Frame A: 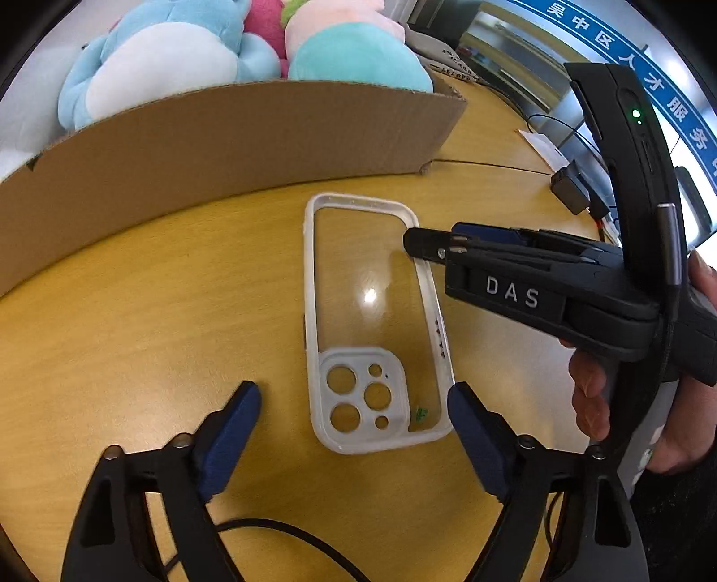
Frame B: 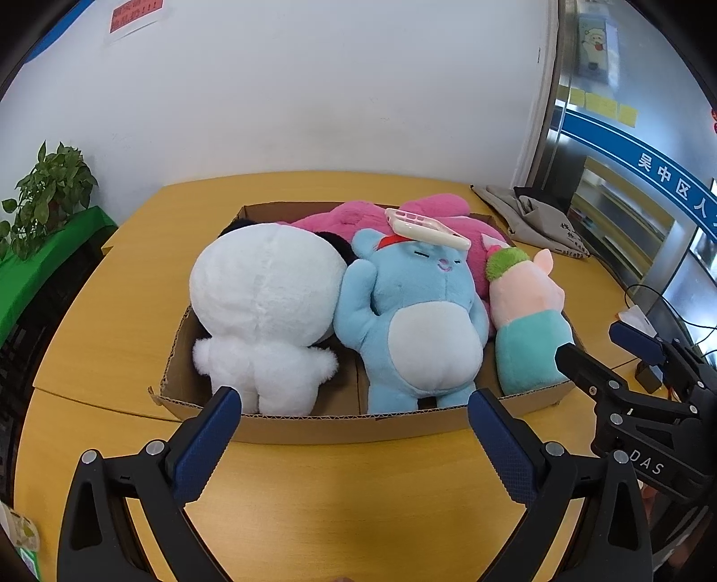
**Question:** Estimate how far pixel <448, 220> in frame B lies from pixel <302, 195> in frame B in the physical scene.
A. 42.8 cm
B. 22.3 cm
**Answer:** A

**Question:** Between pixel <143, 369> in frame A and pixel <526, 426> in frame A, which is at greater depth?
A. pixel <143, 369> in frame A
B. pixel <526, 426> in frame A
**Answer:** B

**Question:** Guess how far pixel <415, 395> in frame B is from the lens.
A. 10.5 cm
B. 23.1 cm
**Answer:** B

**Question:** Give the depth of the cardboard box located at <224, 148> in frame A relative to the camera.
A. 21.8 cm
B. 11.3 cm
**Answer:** B

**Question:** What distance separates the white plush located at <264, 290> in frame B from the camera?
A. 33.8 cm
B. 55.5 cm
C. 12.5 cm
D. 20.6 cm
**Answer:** D

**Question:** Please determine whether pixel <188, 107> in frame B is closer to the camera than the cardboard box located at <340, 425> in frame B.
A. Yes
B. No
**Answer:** B

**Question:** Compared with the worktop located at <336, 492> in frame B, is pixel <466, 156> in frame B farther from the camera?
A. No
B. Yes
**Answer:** B

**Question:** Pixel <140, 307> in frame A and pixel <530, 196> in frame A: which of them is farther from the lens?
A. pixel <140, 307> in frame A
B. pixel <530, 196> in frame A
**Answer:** B

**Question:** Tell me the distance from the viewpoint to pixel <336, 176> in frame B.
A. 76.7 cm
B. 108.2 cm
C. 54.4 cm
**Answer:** A

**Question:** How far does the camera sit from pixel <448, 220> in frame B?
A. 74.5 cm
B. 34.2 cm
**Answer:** B

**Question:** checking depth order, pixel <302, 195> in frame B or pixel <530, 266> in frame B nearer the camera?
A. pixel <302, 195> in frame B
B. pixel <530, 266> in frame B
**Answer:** B

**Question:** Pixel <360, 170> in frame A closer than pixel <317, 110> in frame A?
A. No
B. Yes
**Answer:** A

